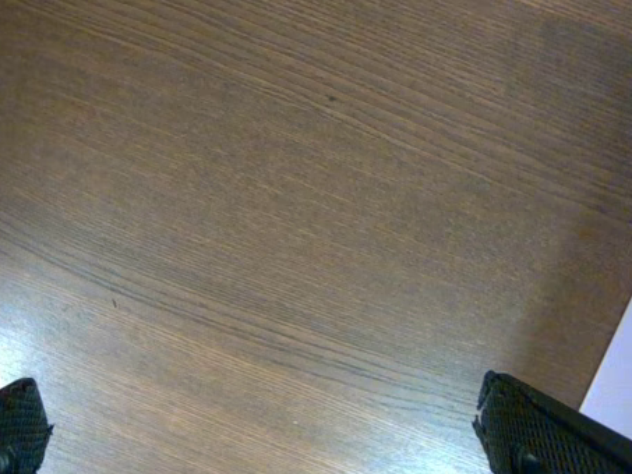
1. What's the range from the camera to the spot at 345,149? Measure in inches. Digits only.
11.8
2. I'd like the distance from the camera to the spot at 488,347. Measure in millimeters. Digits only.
321
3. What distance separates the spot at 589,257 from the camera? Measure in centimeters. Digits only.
31.3
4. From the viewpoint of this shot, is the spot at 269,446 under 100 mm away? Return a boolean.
False
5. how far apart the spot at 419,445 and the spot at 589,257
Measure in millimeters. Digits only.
172
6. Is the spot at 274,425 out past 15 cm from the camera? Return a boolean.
True
